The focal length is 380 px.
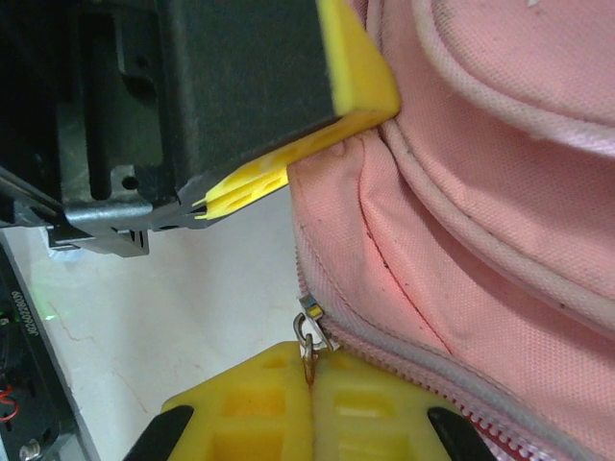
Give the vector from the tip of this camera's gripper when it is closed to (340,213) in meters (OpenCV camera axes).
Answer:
(0.007, -0.038, 0.001)

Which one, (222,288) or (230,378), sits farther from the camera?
(222,288)

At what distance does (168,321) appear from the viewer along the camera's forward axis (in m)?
0.220

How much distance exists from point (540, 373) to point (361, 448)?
2.08 inches

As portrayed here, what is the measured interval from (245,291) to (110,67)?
0.134 m

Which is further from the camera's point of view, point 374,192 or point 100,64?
point 374,192

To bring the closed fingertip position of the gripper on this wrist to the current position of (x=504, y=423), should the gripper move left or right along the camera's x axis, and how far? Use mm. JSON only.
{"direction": "right", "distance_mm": 41}

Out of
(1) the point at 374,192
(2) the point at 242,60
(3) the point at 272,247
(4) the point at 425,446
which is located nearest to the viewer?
(4) the point at 425,446

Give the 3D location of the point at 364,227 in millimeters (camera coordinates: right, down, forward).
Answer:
(15, -1, 98)

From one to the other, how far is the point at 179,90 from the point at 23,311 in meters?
0.306

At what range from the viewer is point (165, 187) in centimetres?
7.6

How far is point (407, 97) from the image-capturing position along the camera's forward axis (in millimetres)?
100

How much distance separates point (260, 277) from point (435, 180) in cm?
11.7

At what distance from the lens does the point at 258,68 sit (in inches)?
2.97

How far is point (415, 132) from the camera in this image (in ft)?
0.326

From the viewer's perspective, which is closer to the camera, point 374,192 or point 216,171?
point 216,171

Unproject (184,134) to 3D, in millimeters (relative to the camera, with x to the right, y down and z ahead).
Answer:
(-24, -18, 73)

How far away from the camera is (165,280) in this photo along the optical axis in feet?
0.733

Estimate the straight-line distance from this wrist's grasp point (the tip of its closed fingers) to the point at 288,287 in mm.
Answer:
90

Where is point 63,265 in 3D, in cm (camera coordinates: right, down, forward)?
(-17.8, 2.6, 27.6)

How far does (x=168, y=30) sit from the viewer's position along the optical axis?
0.247ft

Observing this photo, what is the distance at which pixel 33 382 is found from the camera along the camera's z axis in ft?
0.883

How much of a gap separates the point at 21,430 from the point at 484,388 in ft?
1.072

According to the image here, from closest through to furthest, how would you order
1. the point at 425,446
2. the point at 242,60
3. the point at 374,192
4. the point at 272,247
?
the point at 425,446, the point at 242,60, the point at 374,192, the point at 272,247

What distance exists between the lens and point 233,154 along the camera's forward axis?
0.073 m

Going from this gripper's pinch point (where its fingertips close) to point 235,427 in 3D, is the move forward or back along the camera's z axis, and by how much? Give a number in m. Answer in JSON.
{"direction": "back", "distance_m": 0.036}

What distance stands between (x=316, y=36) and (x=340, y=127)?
0.063ft
